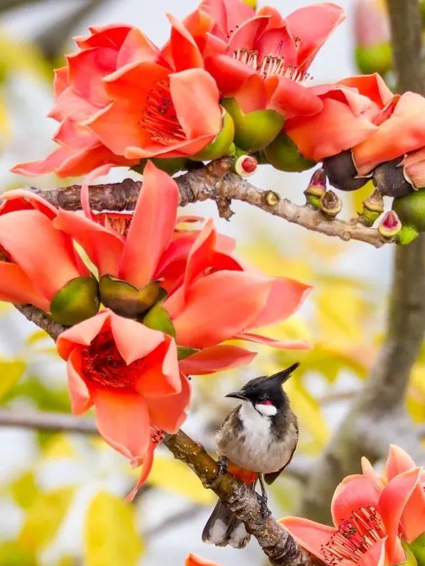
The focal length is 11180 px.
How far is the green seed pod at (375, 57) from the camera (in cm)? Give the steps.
Endpoints: (354, 59), (392, 59)
Real span ~ 3.2 cm
Span in pixels = 392 - 354 = 38 px
Depth = focal length * real span / span in pixels = 11180 * 3.2 / 38 = 941.5 cm
